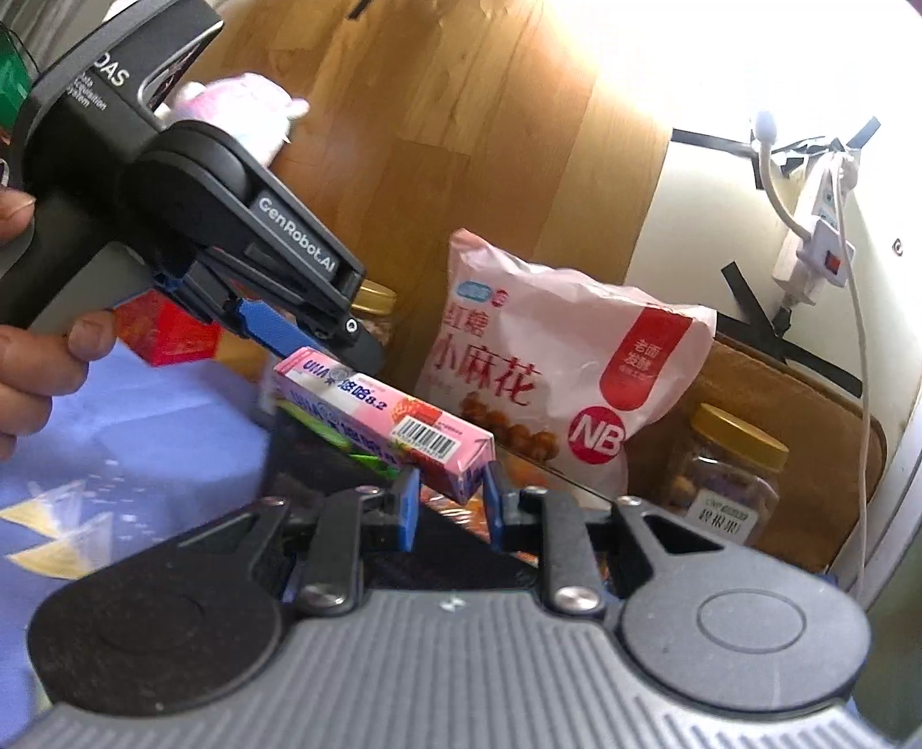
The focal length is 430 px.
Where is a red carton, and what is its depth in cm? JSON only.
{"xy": [151, 326], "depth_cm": 37.0}
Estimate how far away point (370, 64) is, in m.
0.400
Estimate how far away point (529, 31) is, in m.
0.338
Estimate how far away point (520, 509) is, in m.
0.100
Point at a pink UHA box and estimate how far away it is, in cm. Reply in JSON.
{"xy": [389, 425], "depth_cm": 15.6}
